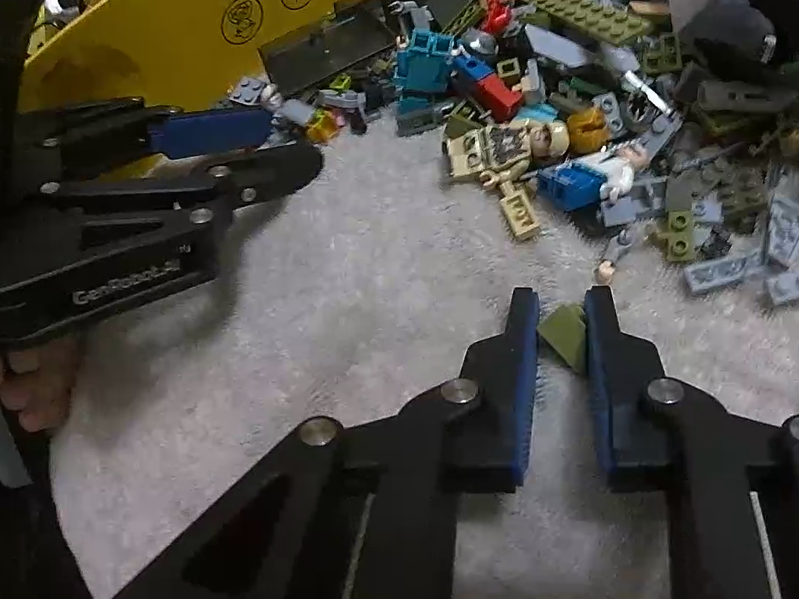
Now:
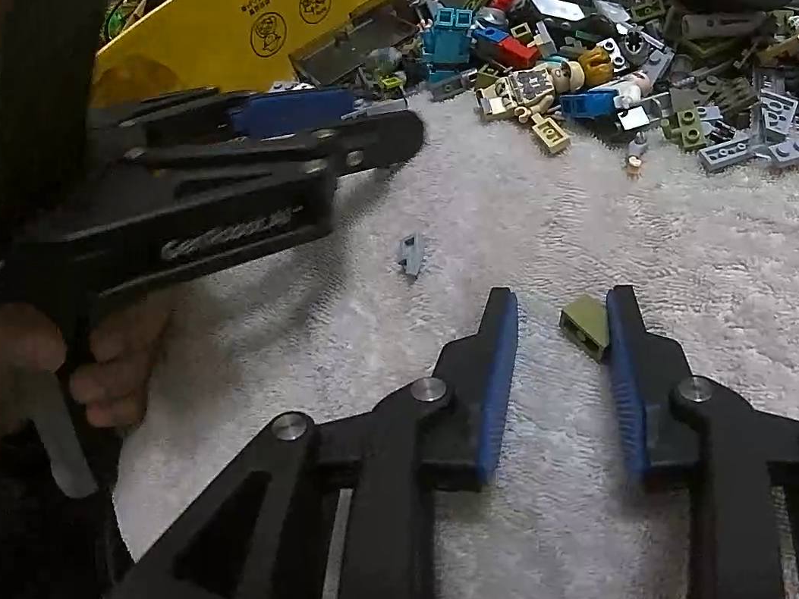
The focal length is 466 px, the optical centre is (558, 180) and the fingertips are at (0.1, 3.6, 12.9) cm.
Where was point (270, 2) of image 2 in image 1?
out of view
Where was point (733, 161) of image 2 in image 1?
[721, 285]
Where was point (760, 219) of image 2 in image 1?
[732, 368]
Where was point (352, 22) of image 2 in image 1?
[334, 16]
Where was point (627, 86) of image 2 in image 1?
[619, 168]
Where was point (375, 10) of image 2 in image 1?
[360, 5]
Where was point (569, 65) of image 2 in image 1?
[552, 128]
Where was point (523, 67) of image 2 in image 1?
[502, 117]
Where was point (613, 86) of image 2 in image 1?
[603, 164]
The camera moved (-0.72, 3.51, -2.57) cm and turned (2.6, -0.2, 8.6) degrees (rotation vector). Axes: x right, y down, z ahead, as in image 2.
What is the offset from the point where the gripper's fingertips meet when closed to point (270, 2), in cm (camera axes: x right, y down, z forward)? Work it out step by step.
Same point in image 1: out of view, so can't triangulate
Depth by eye ~ 21.6 cm
Right of the camera ~ -16.5 cm
Down from the camera ~ -10.2 cm
From the fingertips = (right, down, depth) - fingertips = (-16.5, -10.2, 21.6) - (0.1, 3.6, 12.9) = (-16.6, -13.8, 8.7) cm
Between the fingers? no
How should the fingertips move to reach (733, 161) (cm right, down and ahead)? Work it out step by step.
Same point in image 1: (721, 285)
Lens distortion: small
Without the rotation = (721, 285) rotated by (-2.6, 0.2, -8.6) degrees = (740, 281)
Disparity in y = 281 - 161 = 120 px
Pixels from centre = 281 - 180 = 101 px
Depth = (focal length * move down - pixels from centre * move ahead) / disparity = (466 * 3.51 - 101 * (-2.57)) / 120 = (1635.66 - (-259.57)) / 120 = 1895.23 / 120 = 15.8 cm
Right of the camera ~ 6.3 cm
Down from the camera ~ -0.7 cm
From the fingertips = (right, down, depth) - fingertips = (6.3, -0.7, 15.8) - (0.1, 3.6, 12.9) = (6.2, -4.3, 2.9) cm
Between the fingers? no
